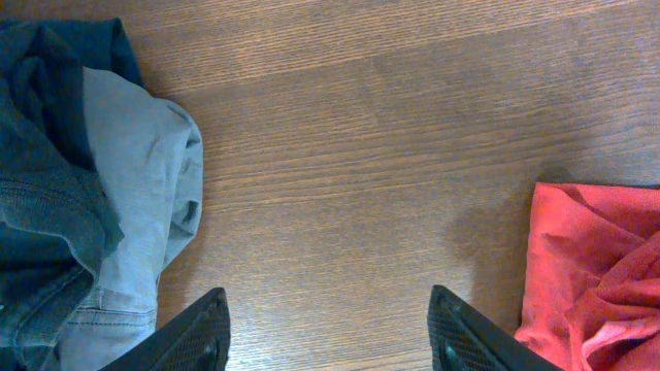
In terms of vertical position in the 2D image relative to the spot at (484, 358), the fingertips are further up.
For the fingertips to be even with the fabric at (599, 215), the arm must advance 13.7cm.
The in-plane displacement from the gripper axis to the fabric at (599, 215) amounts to 19.6cm right and 5.3cm down.
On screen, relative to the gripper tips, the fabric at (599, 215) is higher.
